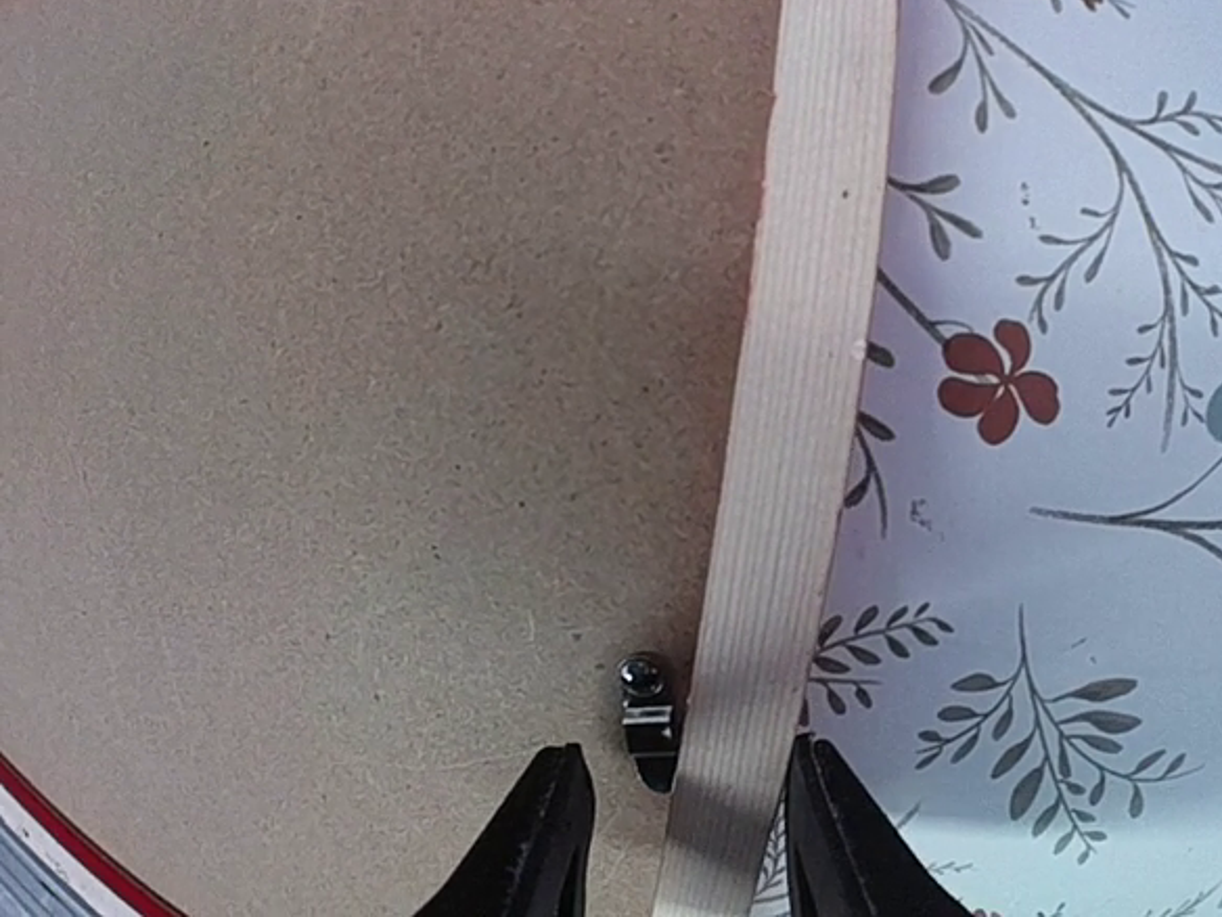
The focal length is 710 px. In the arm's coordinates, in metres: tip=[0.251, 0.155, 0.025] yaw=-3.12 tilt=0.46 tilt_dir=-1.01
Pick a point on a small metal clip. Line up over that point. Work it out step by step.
Small metal clip: pixel (643, 677)
Spot straight below the gripper: (694, 750)
Gap right in the picture ≈ -0.011 m
Gap up in the picture ≈ 0.007 m
Picture right, in the arm's axes = (cos(yaw), sin(yaw)) = (cos(-3.12), sin(-3.12)) = (-1.000, -0.022)
Picture up, in the arm's axes = (-sin(yaw), cos(yaw)) = (0.022, -1.000)
Move = gap right × picture right + gap up × picture up = -0.011 × (-1.000, -0.022) + 0.007 × (0.022, -1.000) = (0.011, -0.007) m
Goal = tip + move = (0.251, 0.155) + (0.011, -0.007) = (0.262, 0.148) m
Distance to move = √(0.011² + (-0.007)²) = 0.013 m
Lined up to begin with (within 0.02 m)? 0.013 < 0.02, so yes
